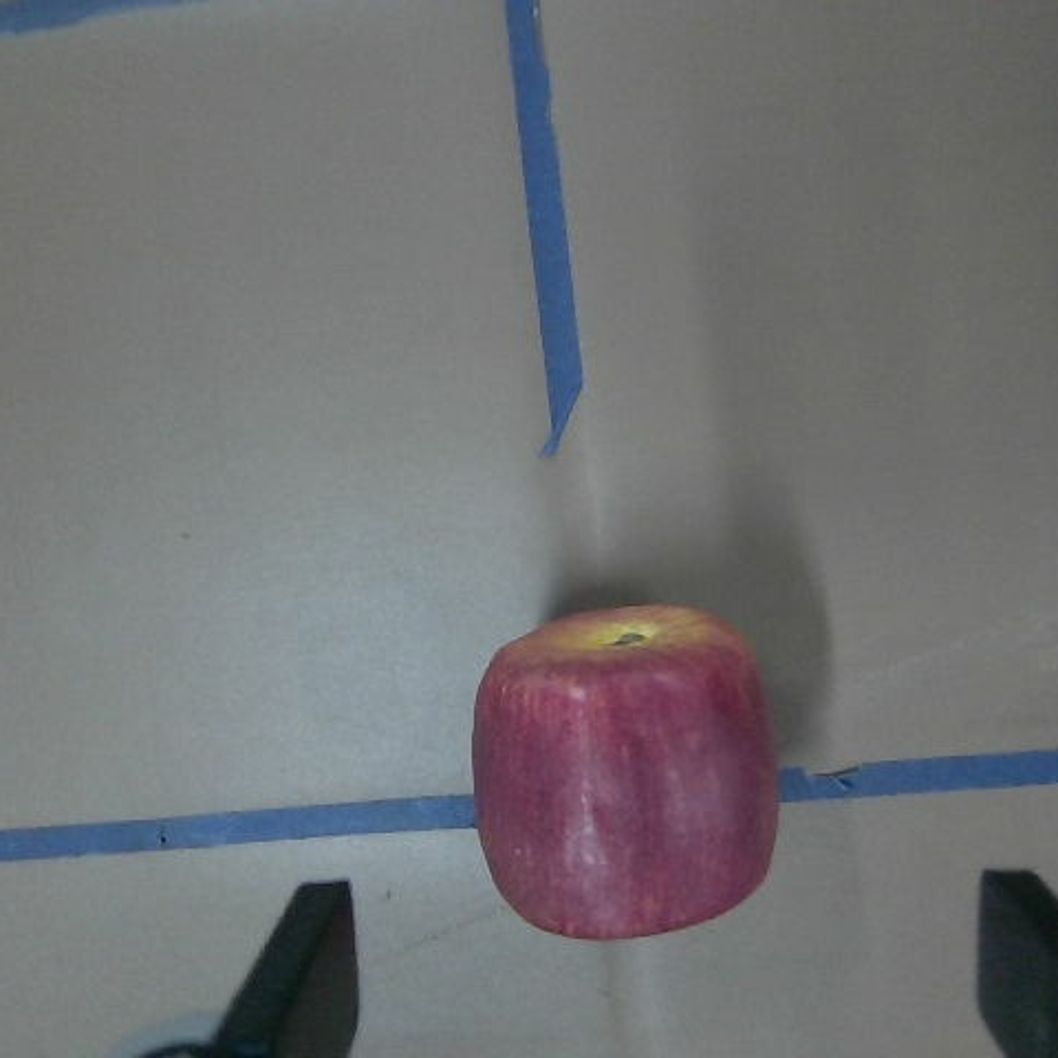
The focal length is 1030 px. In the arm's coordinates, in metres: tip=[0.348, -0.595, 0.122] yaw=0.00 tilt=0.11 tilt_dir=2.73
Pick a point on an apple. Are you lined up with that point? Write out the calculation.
Apple: pixel (627, 783)
Where the gripper would land: (669, 765)
Gap right in the image ≈ -0.010 m
Gap up in the image ≈ -0.003 m
Image right, in the arm's axes = (cos(yaw), sin(yaw)) = (cos(0.00), sin(0.00)) = (1.000, 0.000)
Image up, in the arm's axes = (-sin(yaw), cos(yaw)) = (0.000, 1.000)
Move = gap right × image right + gap up × image up = -0.010 × (1.000, 0.000) + (-0.003) × (0.000, 1.000) = (-0.010, -0.003) m
Target = tip + move = (0.348, -0.595) + (-0.010, -0.003) = (0.338, -0.598) m
Distance to move = √((-0.010)² + (-0.003)²) = 0.010 m
Lined up (within 0.02 m)? 0.010 < 0.02, so yes
